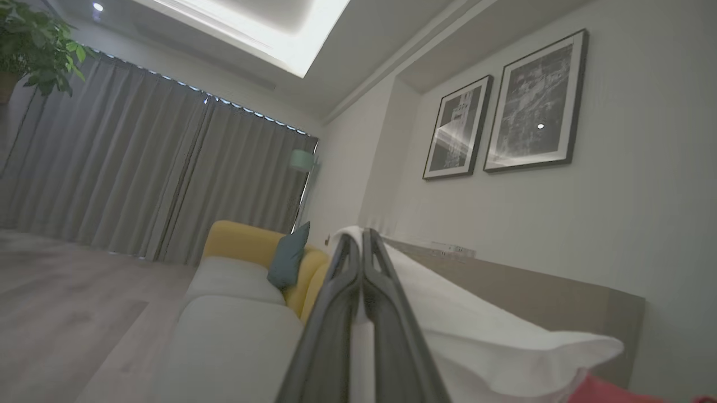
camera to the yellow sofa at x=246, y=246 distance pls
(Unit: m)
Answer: ~2.74 m
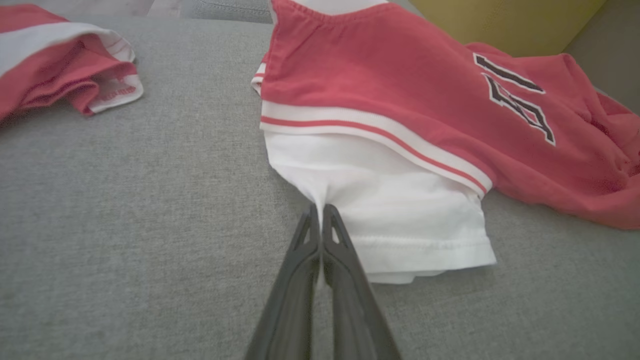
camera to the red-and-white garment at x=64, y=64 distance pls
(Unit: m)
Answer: ~0.15 m
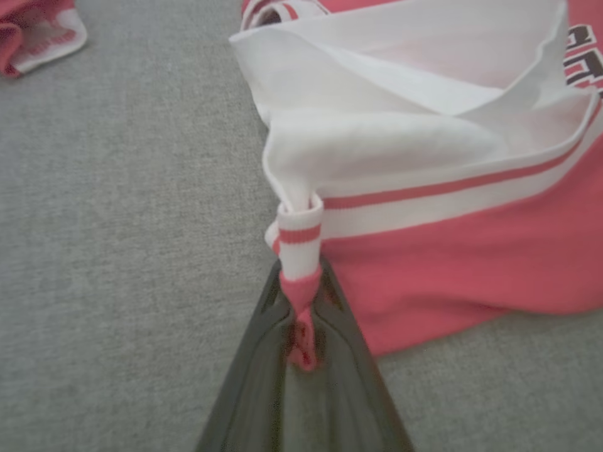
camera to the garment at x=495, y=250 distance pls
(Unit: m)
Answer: ~0.10 m
